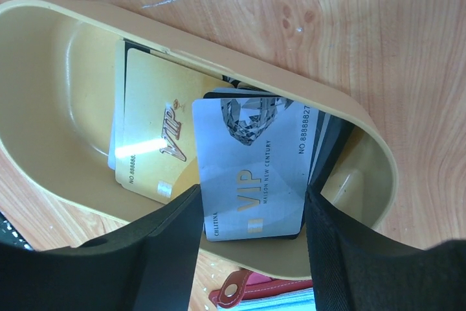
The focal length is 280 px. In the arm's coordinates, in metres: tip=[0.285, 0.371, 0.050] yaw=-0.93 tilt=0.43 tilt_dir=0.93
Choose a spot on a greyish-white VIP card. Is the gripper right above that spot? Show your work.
Greyish-white VIP card: at (252, 168)
Where the gripper would land: (253, 190)
Offset right in the picture ≈ 0.003 m
Offset up in the picture ≈ 0.020 m
Picture right, in the arm's axes = (cos(yaw), sin(yaw)) = (cos(-0.93), sin(-0.93)) = (0.598, -0.802)
Picture up, in the arm's axes = (-sin(yaw), cos(yaw)) = (0.802, 0.598)
Move = offset right × picture right + offset up × picture up = 0.003 × (0.598, -0.802) + 0.020 × (0.802, 0.598) = (0.018, 0.010) m
New position = tip + move = (0.285, 0.371) + (0.018, 0.010) = (0.303, 0.381) m
Length of the move = √(0.018² + 0.010²) = 0.021 m
Lined up (within 0.02 m)? 0.021 ≥ 0.02, so no
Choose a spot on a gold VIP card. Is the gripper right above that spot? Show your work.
Gold VIP card: at (155, 123)
Where the gripper would land: (253, 190)
Offset right in the picture ≈ -0.051 m
Offset up in the picture ≈ 0.034 m
Picture right, in the arm's axes = (cos(yaw), sin(yaw)) = (cos(-0.93), sin(-0.93)) = (0.598, -0.802)
Picture up, in the arm's axes = (-sin(yaw), cos(yaw)) = (0.802, 0.598)
Move = offset right × picture right + offset up × picture up = -0.051 × (0.598, -0.802) + 0.034 × (0.802, 0.598) = (-0.003, 0.061) m
New position = tip + move = (0.285, 0.371) + (-0.003, 0.061) = (0.282, 0.432) m
Length of the move = √((-0.003)² + 0.061²) = 0.061 m
Lined up (within 0.02 m)? 0.061 ≥ 0.02, so no
